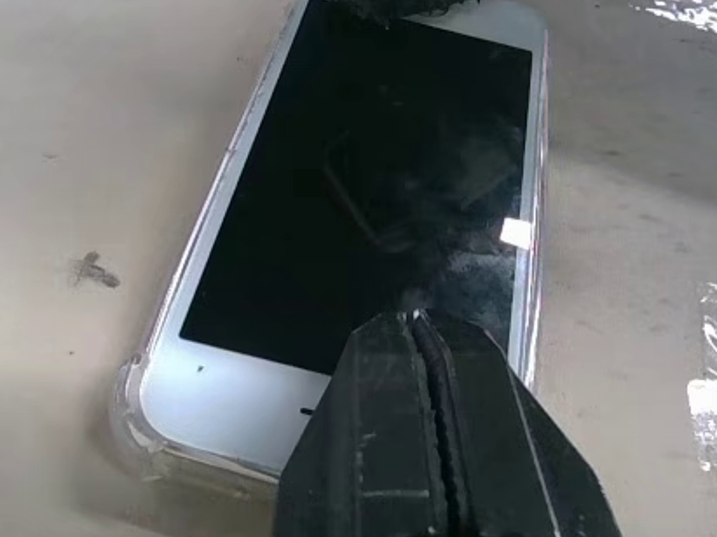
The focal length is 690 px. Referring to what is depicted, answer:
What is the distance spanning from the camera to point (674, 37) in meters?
0.186

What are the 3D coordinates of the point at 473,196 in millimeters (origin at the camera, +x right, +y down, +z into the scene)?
(20, -13, 123)

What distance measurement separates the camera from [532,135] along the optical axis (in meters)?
0.135

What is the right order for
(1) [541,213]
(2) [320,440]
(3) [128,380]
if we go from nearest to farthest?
(2) [320,440] → (3) [128,380] → (1) [541,213]

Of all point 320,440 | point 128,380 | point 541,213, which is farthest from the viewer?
point 541,213

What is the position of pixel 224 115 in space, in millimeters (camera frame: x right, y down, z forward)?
(-26, -29, 134)

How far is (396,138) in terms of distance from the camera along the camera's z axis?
0.128 m

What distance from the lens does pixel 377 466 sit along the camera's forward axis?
0.207 ft

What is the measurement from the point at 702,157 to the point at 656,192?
19 millimetres

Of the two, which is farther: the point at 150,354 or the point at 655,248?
the point at 655,248

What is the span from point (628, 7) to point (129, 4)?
131 millimetres

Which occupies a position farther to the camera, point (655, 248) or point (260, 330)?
point (655, 248)

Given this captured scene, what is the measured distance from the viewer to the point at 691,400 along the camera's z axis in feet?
0.370

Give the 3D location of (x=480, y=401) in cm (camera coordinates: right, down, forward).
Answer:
(1.3, 1.4, 7.1)

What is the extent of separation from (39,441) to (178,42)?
88 mm

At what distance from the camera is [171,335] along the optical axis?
3.86 inches

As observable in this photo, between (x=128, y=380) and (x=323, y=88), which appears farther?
(x=323, y=88)

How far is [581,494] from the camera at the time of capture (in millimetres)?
62

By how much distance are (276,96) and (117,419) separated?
0.066 m

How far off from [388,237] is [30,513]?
0.067 metres

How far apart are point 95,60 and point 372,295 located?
7.7cm

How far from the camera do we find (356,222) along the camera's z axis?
0.381 feet

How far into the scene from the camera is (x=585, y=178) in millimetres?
142
